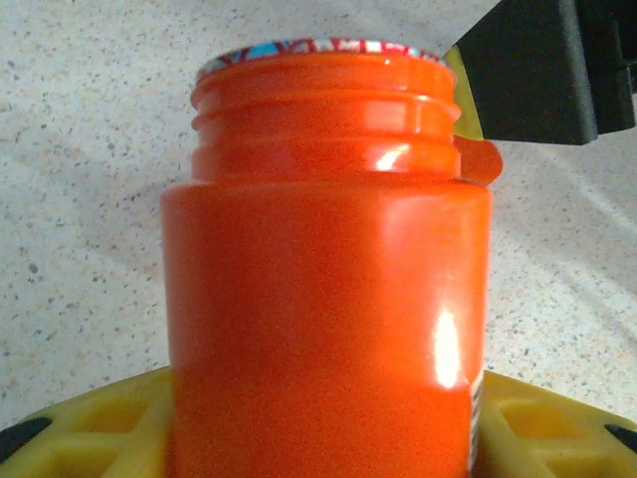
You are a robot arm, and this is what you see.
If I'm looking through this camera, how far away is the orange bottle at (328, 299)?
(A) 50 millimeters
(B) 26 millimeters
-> A
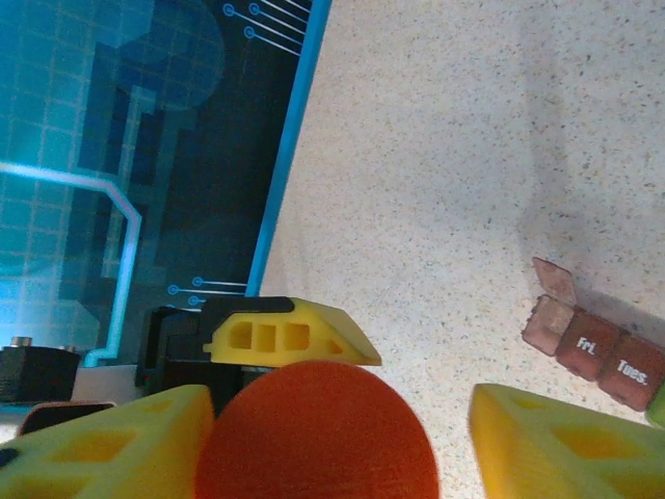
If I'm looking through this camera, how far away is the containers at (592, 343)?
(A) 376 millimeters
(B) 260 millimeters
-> B
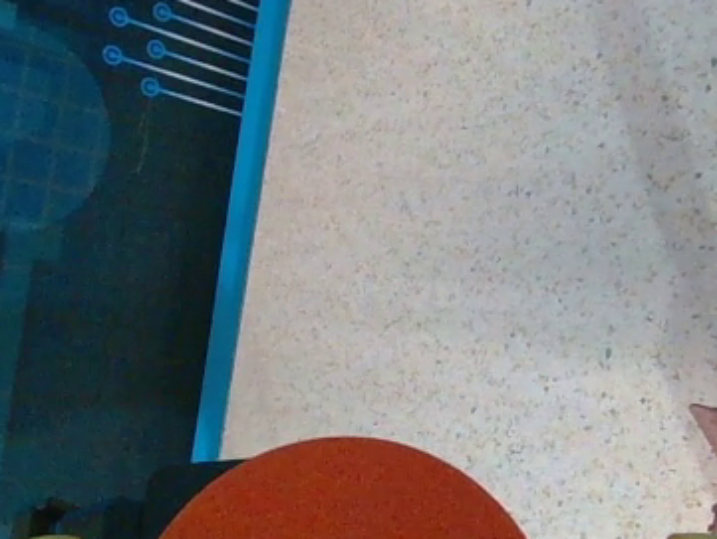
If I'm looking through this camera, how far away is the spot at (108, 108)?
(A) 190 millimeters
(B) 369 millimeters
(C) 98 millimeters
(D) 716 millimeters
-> D
